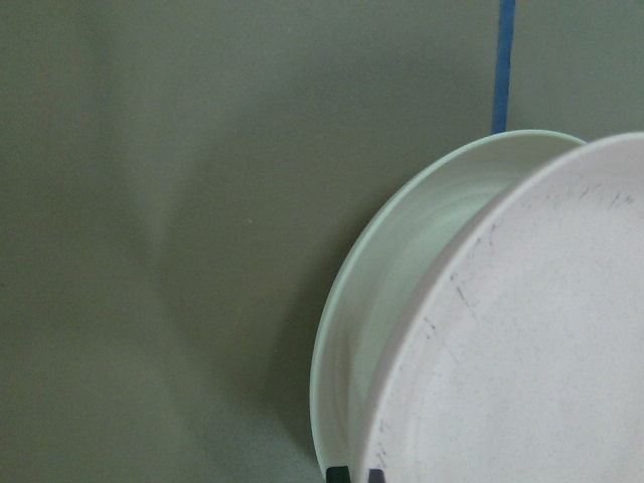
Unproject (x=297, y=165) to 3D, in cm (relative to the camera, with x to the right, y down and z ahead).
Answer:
(-1.1, -3.4, 20.4)

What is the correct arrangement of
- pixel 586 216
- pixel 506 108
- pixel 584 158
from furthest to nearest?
pixel 506 108
pixel 586 216
pixel 584 158

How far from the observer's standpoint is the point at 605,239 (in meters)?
0.194

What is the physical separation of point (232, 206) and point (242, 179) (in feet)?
0.039

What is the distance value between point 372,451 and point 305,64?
0.151 meters

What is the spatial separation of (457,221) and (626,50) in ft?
0.519

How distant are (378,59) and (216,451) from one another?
191 mm

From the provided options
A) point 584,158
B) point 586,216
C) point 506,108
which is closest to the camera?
point 584,158

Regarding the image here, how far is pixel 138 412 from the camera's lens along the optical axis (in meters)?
0.195

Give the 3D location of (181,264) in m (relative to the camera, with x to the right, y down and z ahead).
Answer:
(-0.058, 0.008, 0.191)

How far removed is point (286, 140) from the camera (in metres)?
0.200

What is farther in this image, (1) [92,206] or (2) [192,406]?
(2) [192,406]

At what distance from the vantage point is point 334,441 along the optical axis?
216 mm

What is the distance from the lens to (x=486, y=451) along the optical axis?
0.182 meters

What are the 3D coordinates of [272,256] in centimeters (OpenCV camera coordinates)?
(-2.2, 0.5, 20.6)

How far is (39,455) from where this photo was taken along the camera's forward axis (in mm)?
182

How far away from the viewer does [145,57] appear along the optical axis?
17.4 cm

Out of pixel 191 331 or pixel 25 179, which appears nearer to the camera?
pixel 25 179

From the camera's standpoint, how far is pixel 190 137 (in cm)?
18.4

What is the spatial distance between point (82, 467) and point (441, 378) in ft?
0.486

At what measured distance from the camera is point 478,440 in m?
0.181

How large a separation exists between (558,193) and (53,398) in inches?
8.13

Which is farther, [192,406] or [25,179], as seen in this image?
[192,406]
